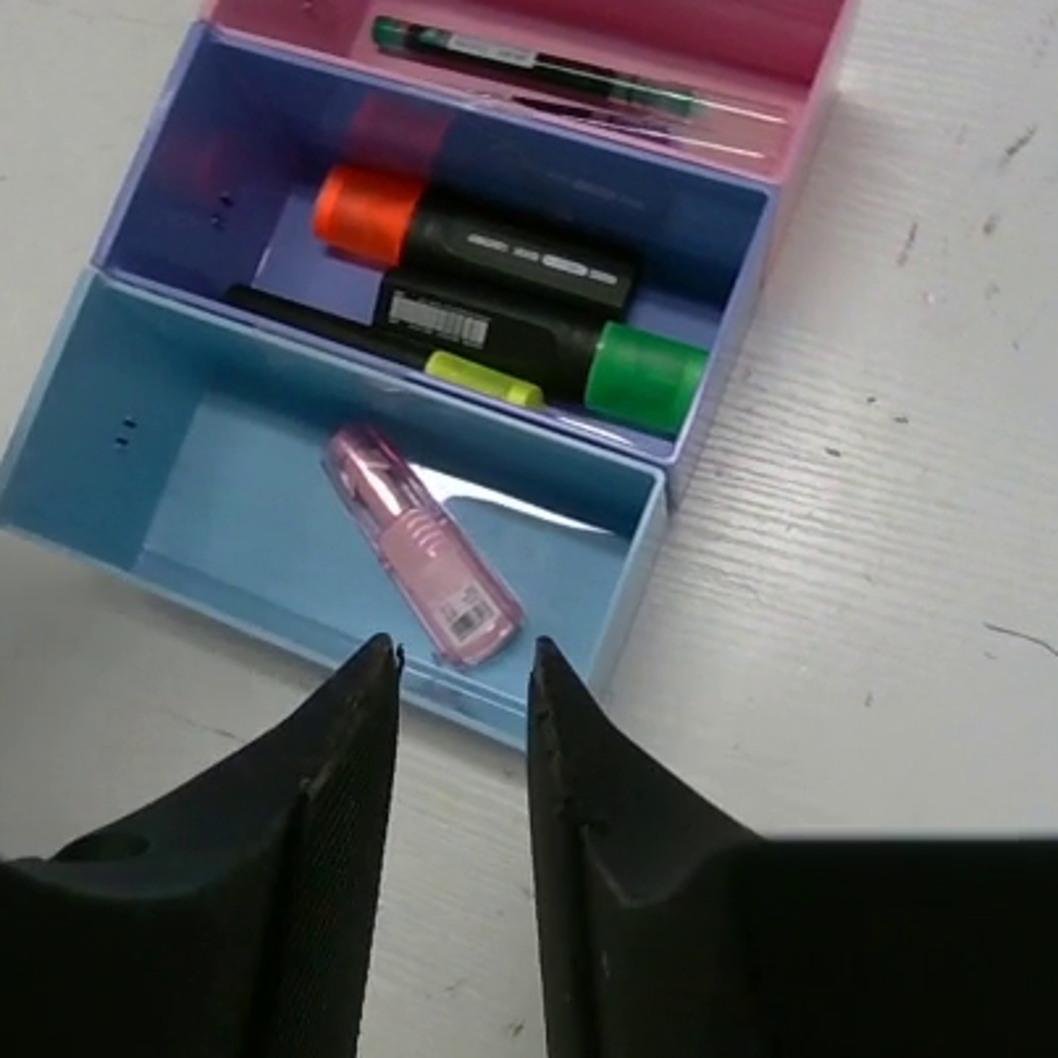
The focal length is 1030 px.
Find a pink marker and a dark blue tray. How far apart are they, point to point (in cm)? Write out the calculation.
Pink marker: at (421, 544), depth: about 31.1 cm
Dark blue tray: at (232, 177), depth: about 31.3 cm
Difference across the image: about 12.7 cm
Depth difference = 31.3 - 31.1 = 0.2 cm
Total distance = sqrt(difference across the image^2 + depth difference^2) = sqrt(12.7^2 + 0.2^2) = 12.7 cm
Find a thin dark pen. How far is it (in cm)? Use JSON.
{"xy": [531, 72], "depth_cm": 32.9}
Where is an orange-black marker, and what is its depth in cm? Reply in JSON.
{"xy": [479, 229], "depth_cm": 31.6}
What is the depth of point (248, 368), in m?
0.32
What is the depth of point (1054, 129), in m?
0.31
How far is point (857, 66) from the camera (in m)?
0.32
